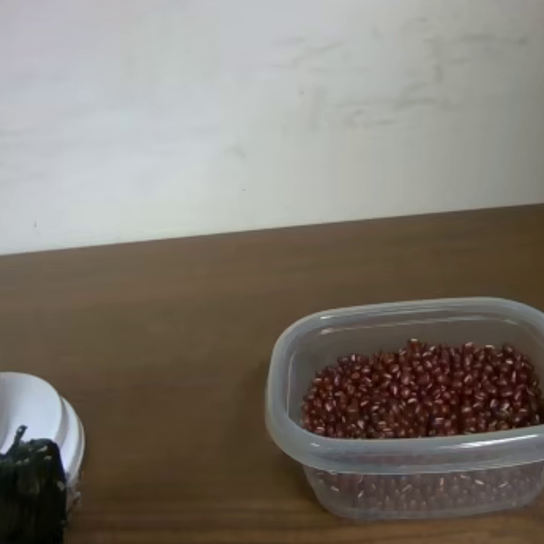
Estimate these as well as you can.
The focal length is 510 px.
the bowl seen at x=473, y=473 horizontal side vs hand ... right
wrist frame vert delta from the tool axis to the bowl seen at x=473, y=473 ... down by 0.11 m
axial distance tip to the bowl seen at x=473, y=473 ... 0.11 m
